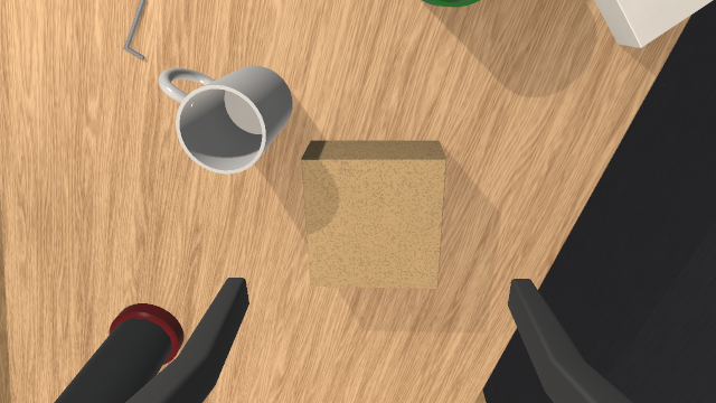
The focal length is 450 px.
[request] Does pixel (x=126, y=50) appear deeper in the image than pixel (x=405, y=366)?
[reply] no
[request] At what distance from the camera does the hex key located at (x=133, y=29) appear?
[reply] 17.1 inches
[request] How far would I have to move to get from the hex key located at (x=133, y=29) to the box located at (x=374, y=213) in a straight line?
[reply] 11.6 inches
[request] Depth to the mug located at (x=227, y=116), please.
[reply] 18.0 inches
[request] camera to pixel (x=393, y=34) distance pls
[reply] 16.8 inches
